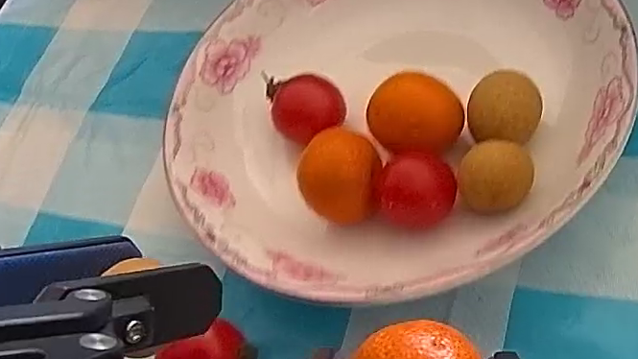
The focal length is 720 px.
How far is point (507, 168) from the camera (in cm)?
23.3
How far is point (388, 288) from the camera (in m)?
0.214
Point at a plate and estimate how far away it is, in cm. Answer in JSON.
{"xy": [454, 0], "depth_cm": 30.2}
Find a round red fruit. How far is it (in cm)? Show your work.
Location: (416, 190)
Edge pixels: (378, 191), (456, 191)
Size in pixels = 456 - 378 = 78 px
True size ≈ 2.6 cm
Depth = focal length × true size / size in pixels = 720 × 2.6 / 78 = 24.0 cm
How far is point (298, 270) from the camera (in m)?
0.235
